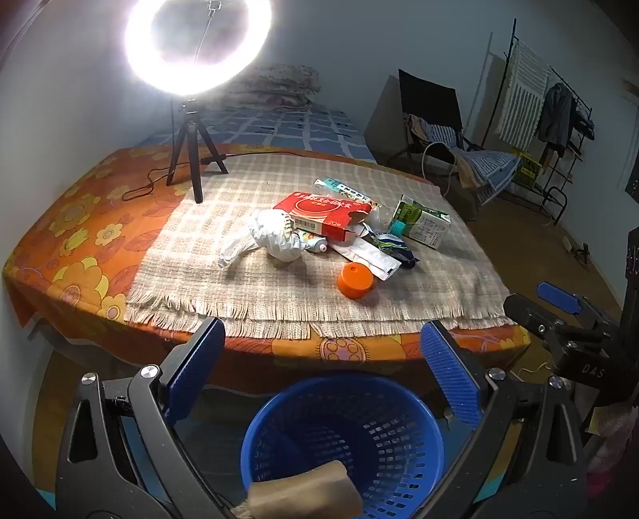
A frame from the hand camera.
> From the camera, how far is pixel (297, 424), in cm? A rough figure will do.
43 centimeters
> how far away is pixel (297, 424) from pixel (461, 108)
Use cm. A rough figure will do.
244 centimeters
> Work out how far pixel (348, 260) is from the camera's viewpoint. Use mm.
377 millimeters
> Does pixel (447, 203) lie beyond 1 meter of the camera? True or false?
false
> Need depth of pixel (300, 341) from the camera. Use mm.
271 millimeters
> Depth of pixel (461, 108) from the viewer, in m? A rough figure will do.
1.66 meters
